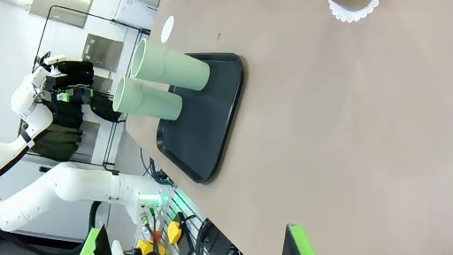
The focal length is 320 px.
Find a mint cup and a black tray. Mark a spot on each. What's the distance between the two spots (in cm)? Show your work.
Mint cup: pixel (157, 63), depth ≈ 62.9 cm
Black tray: pixel (192, 140), depth ≈ 71.3 cm
Gap across the image ≈ 16.9 cm
Depth gap = 71.3 − 62.9 = 8.4 cm
Distance = √(gap across the image² + depth gap²) = √(16.9² + 8.4²) = 18.9 cm
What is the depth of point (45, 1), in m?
3.739
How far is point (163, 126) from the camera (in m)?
0.880
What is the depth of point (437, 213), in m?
0.237
